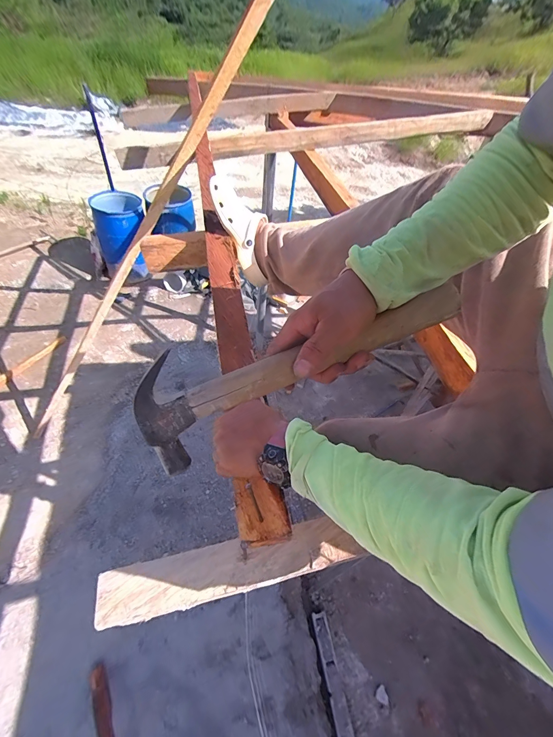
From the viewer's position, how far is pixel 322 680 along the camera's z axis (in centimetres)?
181.8

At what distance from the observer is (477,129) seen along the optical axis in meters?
1.48

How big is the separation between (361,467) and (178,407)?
7.49 inches

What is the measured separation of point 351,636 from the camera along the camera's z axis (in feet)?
6.56

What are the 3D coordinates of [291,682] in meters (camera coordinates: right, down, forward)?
(0.079, 1.668, 1.694)

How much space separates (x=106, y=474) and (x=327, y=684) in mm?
1802

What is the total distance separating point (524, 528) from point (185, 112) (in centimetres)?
232.4

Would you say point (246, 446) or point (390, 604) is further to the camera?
point (390, 604)

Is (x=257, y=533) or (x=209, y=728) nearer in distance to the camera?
(x=257, y=533)

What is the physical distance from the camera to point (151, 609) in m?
0.37

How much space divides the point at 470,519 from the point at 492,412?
0.550 ft

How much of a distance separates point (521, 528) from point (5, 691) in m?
2.13

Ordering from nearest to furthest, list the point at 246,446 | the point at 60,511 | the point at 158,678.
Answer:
the point at 246,446
the point at 158,678
the point at 60,511

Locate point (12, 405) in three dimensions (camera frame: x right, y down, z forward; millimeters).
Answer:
(-1682, 237, 2031)

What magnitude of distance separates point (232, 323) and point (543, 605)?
1.694 feet

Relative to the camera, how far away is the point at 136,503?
1.96m

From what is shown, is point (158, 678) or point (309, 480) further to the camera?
point (158, 678)

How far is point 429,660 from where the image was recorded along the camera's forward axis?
1962 millimetres

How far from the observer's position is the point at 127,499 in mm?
1976

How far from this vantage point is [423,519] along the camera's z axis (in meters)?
0.26

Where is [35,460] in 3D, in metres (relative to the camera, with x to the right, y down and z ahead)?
(-1.471, 0.563, 1.944)

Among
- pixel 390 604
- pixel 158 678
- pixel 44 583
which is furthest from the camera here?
pixel 390 604

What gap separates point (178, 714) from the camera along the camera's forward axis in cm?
149.3
